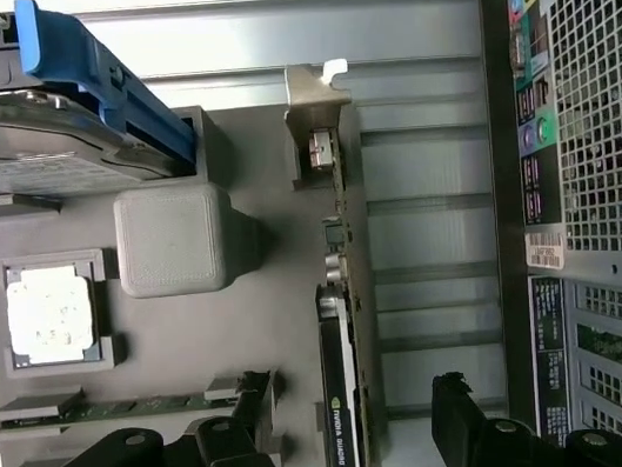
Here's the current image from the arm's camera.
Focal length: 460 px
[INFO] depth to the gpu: 18.3 centimetres
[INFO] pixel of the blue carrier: 105,77
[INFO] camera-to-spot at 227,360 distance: 26.0 centimetres
